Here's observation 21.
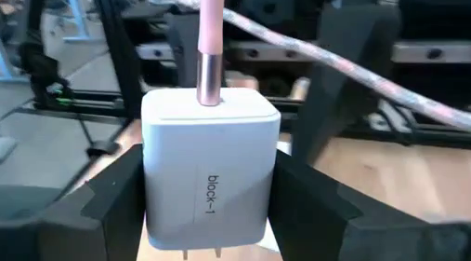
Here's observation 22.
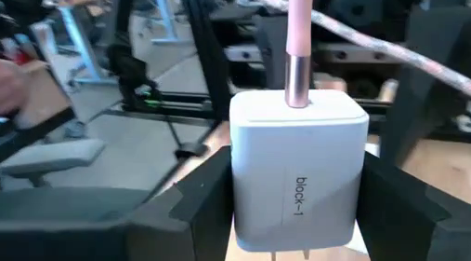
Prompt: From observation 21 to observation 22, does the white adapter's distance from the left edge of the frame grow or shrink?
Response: Grow

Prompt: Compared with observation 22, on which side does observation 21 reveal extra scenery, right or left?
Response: Right

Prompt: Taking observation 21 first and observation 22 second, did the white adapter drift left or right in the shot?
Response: Right

